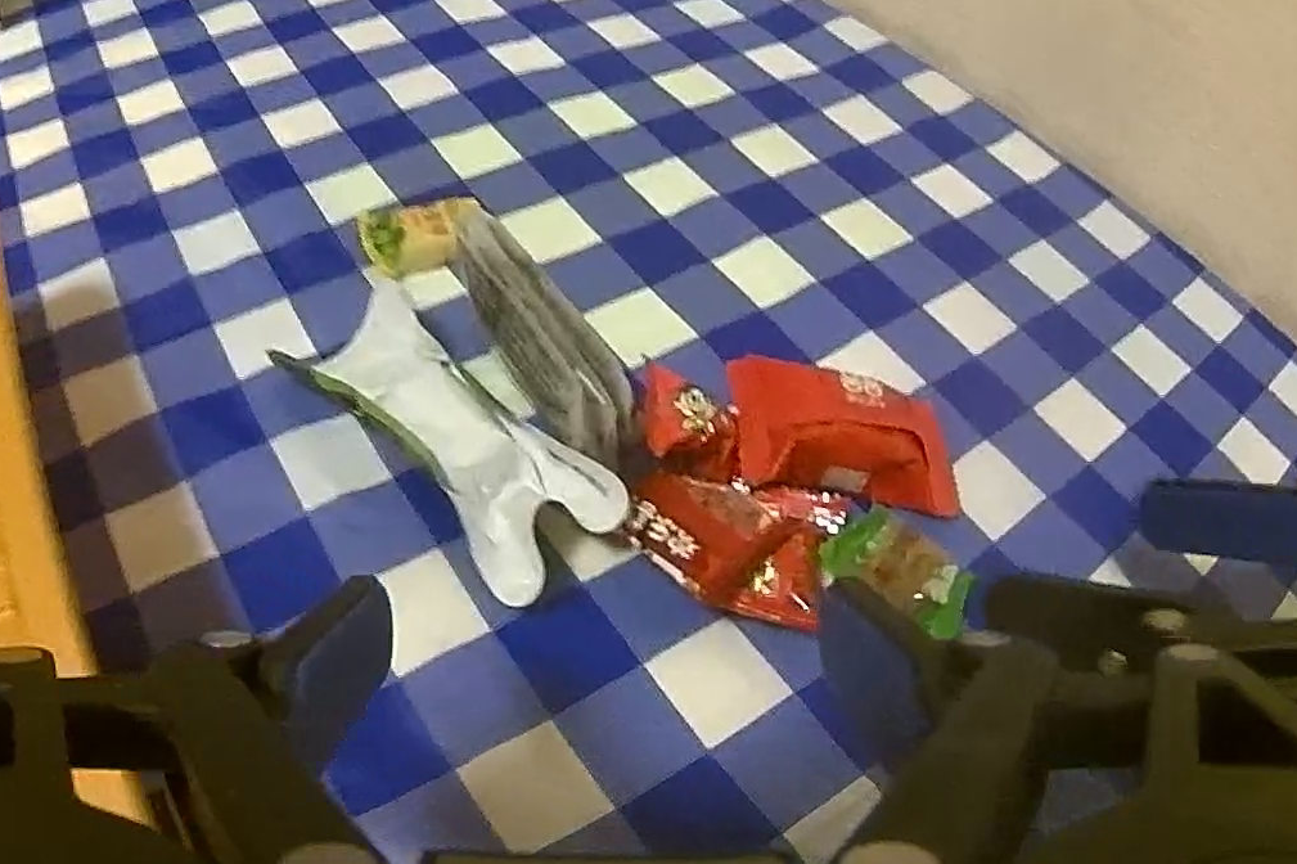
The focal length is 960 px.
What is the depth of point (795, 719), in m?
0.227
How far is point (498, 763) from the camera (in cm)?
21.3
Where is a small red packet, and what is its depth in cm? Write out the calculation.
Location: (845, 432)
Endpoints: (834, 488), (852, 374)
Apparent size = sqrt((852 - 834)^2 + (488 - 374)^2) = 115 px
Physical size ≈ 3.4 cm
Depth = focal length * physical size / apparent size = 960 * 3.4 / 115 = 28.4 cm
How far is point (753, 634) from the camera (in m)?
0.243
